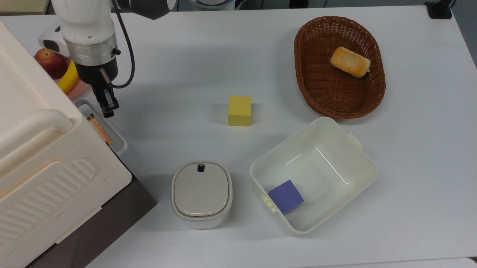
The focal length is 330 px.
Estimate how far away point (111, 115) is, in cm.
74.2
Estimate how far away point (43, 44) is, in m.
0.584
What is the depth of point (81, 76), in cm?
62.0
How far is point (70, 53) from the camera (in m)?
0.569
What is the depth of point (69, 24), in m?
0.519
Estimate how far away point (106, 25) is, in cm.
54.8
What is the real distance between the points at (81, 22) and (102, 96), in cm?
17.5
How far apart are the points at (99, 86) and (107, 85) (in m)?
0.015
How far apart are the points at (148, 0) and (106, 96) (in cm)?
21.0
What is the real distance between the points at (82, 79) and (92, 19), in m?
0.148
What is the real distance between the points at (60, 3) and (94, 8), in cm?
4.6
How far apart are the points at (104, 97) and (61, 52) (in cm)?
11.1
